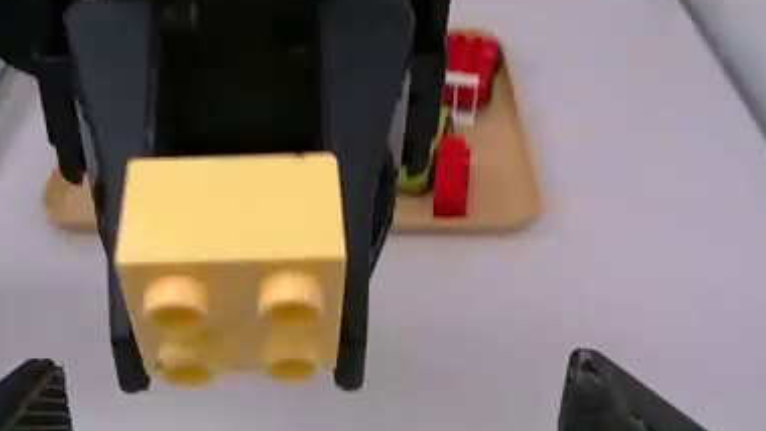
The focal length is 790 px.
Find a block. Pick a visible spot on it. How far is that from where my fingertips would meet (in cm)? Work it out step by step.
Where the fingertips would meet: at (312, 399), depth ~ 9.5 cm
Block: at (232, 250), depth ~ 10.8 cm
Ahead = object depth - fingertip depth = 10.8 - 9.5 = 1.3 cm
Right of the fingertips ~ -1.1 cm
Down from the fingertips ~ -1.6 cm
Distance = sqrt(ahead**2 + right**2 + down**2) = sqrt(1.3**2 + (-1.1)**2 + (-1.6)**2) = 2.3 cm
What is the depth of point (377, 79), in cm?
15.9
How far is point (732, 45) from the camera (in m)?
0.732
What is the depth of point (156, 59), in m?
0.160
